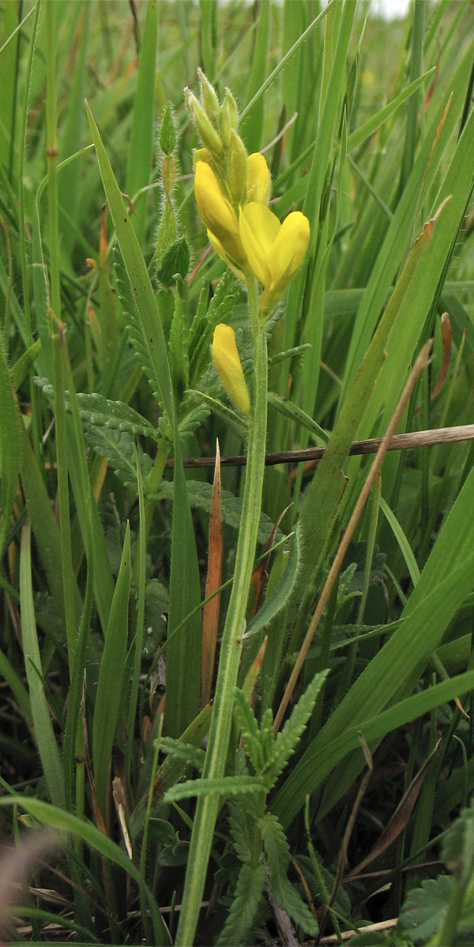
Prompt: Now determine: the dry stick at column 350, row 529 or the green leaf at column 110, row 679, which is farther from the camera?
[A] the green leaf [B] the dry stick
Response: A

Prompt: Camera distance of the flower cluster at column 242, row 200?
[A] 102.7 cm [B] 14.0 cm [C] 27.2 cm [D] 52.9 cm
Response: B

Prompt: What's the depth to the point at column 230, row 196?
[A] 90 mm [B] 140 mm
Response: B

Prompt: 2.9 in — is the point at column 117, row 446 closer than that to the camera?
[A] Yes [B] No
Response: B

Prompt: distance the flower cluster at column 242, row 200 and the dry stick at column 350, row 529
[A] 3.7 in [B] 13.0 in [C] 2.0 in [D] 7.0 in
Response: C

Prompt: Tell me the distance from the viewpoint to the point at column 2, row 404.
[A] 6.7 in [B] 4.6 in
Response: A

